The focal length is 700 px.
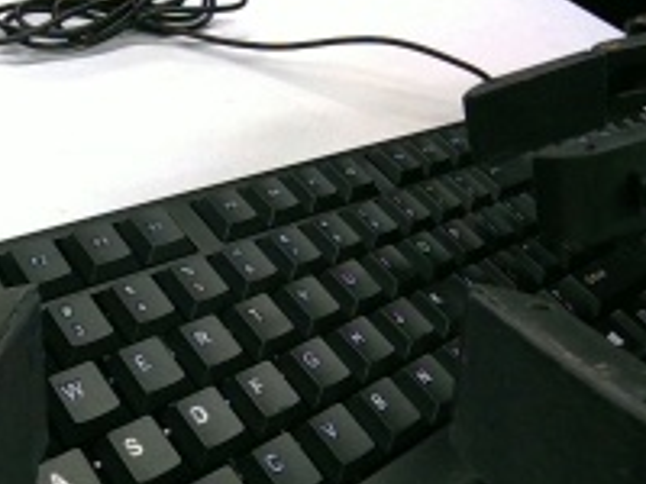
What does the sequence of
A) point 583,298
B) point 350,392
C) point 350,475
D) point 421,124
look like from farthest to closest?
point 421,124 → point 583,298 → point 350,392 → point 350,475

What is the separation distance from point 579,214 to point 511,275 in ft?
0.263

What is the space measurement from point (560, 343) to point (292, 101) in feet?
0.868

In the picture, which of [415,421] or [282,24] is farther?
[282,24]

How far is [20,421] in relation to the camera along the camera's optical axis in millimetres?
84

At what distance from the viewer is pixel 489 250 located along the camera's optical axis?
265 mm

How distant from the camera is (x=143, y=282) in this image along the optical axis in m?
0.185

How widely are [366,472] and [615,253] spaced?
0.162m

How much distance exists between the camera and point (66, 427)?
0.149m

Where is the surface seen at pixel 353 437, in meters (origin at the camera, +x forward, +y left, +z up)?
(0.177, -0.007, -0.049)

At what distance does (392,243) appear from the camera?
24.9 centimetres

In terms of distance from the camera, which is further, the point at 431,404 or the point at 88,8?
the point at 88,8

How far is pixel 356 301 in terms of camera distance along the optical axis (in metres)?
0.213

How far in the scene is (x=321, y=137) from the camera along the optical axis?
1.054ft

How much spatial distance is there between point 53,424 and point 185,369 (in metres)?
0.038

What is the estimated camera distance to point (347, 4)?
1.471ft

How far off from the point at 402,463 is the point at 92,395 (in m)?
0.079

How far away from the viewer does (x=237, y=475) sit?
16.2 centimetres

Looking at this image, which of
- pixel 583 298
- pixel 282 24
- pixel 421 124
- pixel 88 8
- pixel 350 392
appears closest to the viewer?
pixel 350 392

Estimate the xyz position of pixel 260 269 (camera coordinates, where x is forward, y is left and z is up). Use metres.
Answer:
(0.207, 0.019, -0.008)

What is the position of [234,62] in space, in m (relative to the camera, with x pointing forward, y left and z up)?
(0.345, 0.044, 0.087)

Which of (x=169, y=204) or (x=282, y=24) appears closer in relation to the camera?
(x=169, y=204)

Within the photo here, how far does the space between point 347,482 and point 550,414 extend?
100mm
